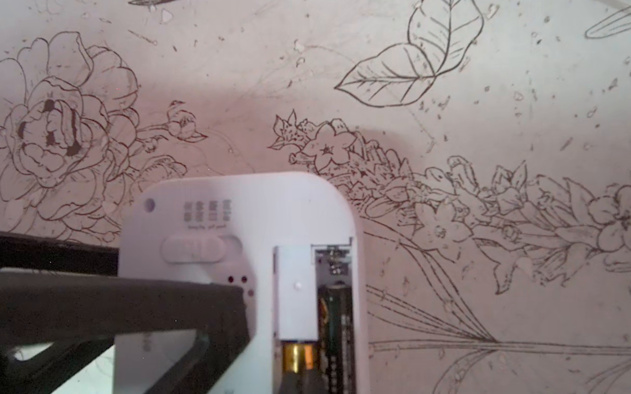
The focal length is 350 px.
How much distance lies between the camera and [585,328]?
128mm

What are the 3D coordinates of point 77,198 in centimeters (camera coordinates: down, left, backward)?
(0.1, 11.7, -16.8)

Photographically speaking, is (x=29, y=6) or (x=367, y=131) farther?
(x=29, y=6)

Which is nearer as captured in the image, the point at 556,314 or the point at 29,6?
the point at 556,314

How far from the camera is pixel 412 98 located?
0.486 feet

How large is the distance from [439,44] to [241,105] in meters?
0.089

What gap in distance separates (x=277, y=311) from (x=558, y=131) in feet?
0.399

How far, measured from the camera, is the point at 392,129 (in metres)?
0.148

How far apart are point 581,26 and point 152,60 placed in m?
0.186

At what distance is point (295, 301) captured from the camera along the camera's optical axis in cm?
10.0

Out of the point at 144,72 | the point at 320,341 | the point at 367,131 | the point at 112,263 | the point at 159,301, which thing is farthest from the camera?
the point at 144,72

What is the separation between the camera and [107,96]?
173mm

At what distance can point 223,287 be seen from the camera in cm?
9.2

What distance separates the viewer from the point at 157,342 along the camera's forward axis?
103 millimetres

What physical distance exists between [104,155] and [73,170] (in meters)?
0.018

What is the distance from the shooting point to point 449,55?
0.485ft

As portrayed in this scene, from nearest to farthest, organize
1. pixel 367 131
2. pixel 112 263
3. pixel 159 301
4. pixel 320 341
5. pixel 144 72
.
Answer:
pixel 159 301, pixel 320 341, pixel 112 263, pixel 367 131, pixel 144 72

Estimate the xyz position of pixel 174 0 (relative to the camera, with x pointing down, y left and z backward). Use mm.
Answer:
(-92, 71, -173)

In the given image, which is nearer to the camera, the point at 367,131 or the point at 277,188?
the point at 277,188

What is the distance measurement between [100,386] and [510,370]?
0.167 meters

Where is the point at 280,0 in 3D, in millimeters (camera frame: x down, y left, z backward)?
(-86, 17, -164)

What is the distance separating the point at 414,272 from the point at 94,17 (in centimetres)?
19.7

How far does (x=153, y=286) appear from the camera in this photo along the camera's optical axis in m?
0.078
